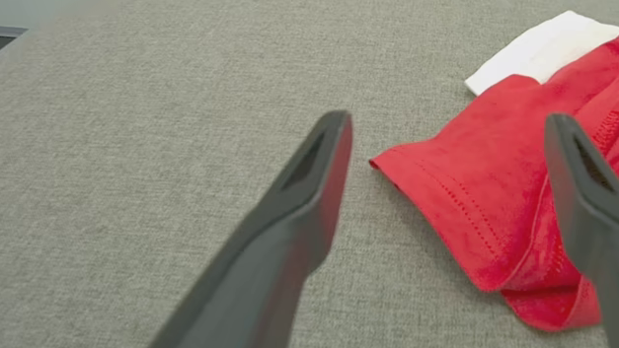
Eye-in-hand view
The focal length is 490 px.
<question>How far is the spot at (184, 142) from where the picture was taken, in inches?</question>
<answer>It's roughly 10.1 in from the lens.</answer>
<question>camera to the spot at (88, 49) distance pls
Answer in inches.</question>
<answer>Looks like 13.4 in.</answer>
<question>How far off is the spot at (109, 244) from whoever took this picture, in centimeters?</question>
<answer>About 22.2 cm.</answer>
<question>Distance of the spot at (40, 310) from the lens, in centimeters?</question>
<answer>It's 20.7 cm away.</answer>
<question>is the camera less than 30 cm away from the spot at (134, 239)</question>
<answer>Yes.</answer>
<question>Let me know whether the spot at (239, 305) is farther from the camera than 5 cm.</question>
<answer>Yes.</answer>
